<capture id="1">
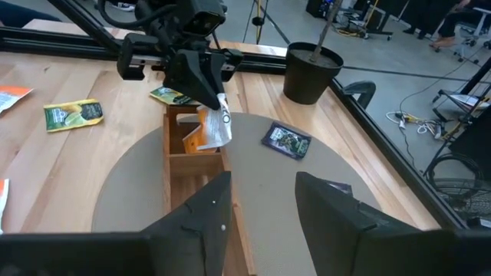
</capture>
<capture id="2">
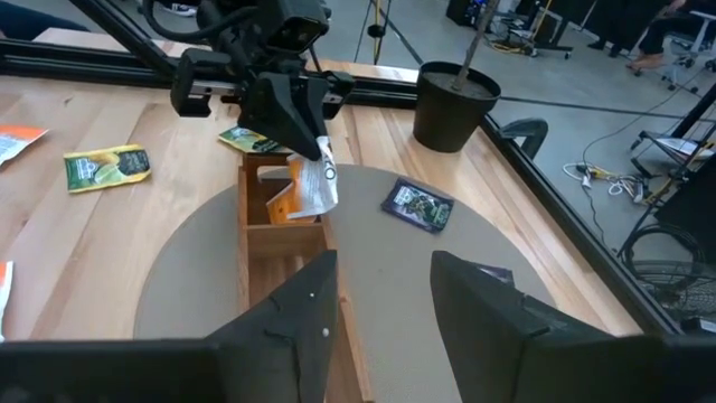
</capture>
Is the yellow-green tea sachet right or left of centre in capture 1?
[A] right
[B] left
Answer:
B
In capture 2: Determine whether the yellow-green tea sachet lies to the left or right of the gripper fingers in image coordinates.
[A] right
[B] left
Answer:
B
